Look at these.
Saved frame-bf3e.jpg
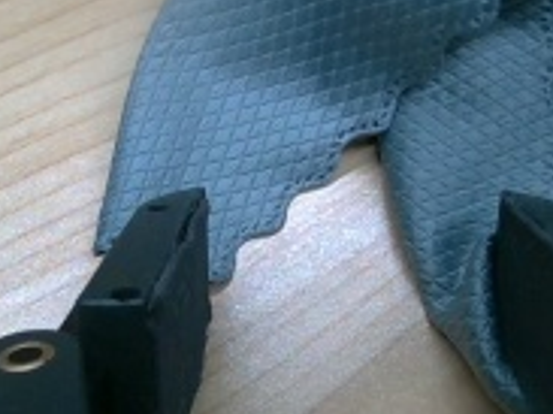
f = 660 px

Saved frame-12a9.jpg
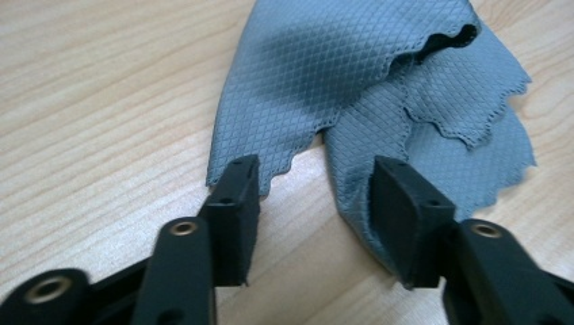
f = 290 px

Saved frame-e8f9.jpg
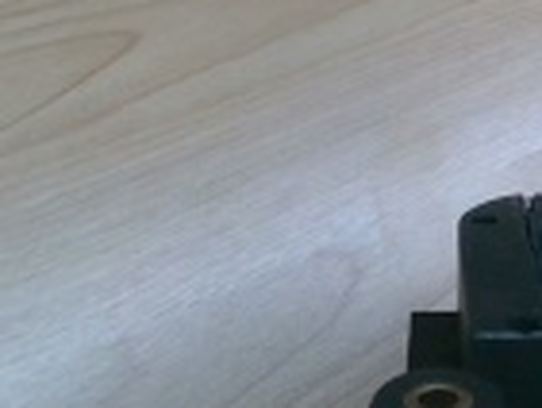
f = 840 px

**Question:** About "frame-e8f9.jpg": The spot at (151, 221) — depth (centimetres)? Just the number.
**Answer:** 16.4

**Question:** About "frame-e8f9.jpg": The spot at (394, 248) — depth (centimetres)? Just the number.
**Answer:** 16.0

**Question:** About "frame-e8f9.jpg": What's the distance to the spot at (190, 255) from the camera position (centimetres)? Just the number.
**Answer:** 16.1

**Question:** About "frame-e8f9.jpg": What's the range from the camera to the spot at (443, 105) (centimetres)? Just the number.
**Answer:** 17.4

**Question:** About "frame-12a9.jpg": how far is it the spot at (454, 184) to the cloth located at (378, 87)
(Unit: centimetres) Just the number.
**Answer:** 4.3

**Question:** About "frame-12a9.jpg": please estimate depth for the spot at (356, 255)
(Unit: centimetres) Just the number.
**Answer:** 10.4

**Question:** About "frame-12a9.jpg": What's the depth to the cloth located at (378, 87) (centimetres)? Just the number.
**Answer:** 10.8

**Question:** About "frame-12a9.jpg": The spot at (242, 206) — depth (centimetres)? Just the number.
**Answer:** 7.1

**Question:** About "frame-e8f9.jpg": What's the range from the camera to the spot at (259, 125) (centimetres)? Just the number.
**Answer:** 17.2

